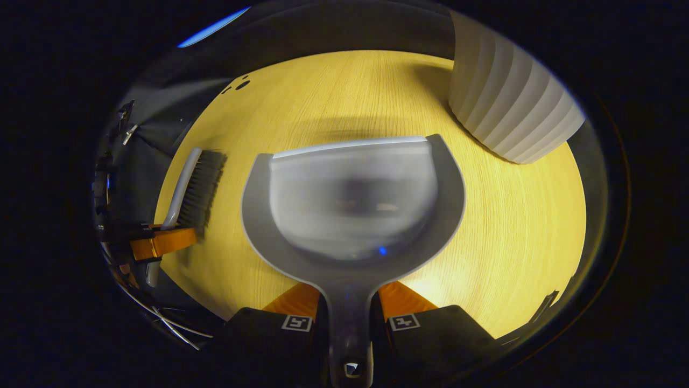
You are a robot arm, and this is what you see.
1. Distance from the spot at pixel (361, 233) to the spot at pixel (262, 313)?
a) 0.05 m
b) 0.21 m
c) 0.10 m
c
2. Looking at this photo, is the spot at pixel (402, 199) or the spot at pixel (250, 106) farther from where the picture was taken?
a) the spot at pixel (250, 106)
b) the spot at pixel (402, 199)
a
3. distance from camera to the spot at pixel (464, 271)?
a) 0.23 m
b) 0.12 m
b
4. closest to cam between the spot at pixel (383, 129) and the spot at pixel (262, 313)?
a) the spot at pixel (383, 129)
b) the spot at pixel (262, 313)
b
